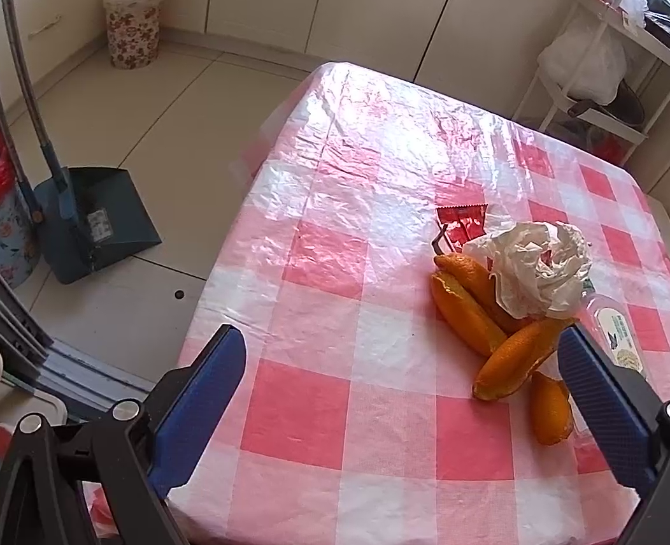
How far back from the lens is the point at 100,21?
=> It's about 964 mm away.
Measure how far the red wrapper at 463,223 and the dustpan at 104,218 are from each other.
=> Roughly 740 mm in a straight line.
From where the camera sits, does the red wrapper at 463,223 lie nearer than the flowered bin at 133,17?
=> yes
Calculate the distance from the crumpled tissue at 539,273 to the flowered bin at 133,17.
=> Roughly 1275 mm.
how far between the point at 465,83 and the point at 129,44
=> They're about 1117 mm apart.
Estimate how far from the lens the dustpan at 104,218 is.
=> It's 737 mm away.
